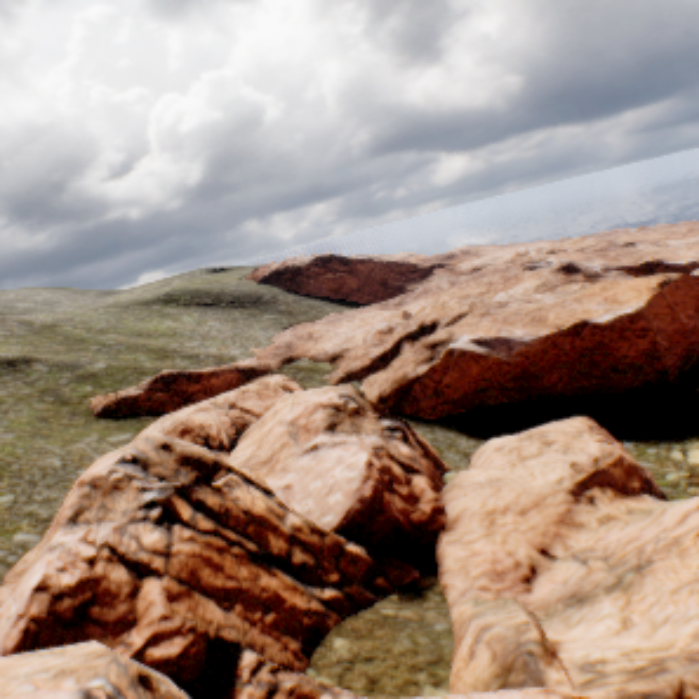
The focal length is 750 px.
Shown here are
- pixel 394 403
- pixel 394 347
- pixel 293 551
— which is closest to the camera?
pixel 293 551

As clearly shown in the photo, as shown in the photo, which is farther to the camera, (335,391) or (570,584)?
(335,391)

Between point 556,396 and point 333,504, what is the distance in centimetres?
3218

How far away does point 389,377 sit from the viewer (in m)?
63.6

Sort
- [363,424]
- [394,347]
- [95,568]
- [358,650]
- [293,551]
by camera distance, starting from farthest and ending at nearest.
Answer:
[394,347], [363,424], [293,551], [358,650], [95,568]

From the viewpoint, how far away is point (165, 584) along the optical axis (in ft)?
95.5

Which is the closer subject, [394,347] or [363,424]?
[363,424]

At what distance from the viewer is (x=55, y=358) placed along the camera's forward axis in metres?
68.9

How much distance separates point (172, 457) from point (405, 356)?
36214 mm

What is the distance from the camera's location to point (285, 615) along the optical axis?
1261 inches

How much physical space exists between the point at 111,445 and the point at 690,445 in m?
39.9

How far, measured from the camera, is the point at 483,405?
209 ft

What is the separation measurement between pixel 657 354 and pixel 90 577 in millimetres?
52161

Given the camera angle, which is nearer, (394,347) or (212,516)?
(212,516)

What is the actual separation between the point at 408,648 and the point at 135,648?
11228 mm

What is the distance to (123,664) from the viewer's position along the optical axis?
21388mm

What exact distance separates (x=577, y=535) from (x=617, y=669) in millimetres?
11794

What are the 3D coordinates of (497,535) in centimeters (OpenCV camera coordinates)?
(675, 871, 3934)

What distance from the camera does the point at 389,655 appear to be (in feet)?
105

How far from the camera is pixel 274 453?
46.4 metres

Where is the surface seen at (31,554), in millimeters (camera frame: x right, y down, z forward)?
(-15320, 9693, 35635)

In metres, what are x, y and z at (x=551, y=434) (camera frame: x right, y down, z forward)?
(12.19, 4.99, 50.77)

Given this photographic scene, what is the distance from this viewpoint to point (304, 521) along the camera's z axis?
36548mm
